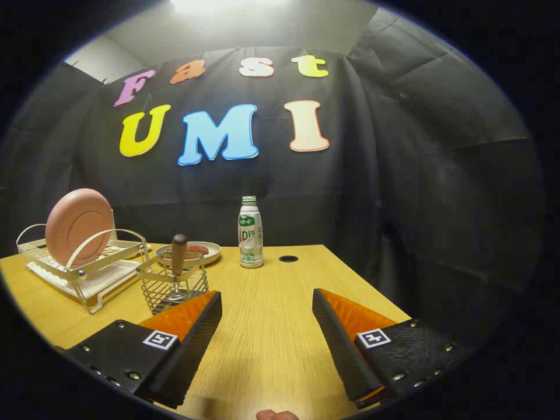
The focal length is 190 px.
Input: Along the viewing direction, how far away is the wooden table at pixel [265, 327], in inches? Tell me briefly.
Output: Around 7.8 inches.
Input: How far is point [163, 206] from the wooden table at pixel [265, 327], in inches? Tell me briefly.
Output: roughly 28.5 inches
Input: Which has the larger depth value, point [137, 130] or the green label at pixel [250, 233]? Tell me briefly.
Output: Point [137, 130] is further.
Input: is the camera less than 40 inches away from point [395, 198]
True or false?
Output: True.
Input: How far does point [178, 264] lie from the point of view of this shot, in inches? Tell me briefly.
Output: It's about 6.4 inches away.
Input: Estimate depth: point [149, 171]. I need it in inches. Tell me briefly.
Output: It's roughly 27.6 inches from the lens.
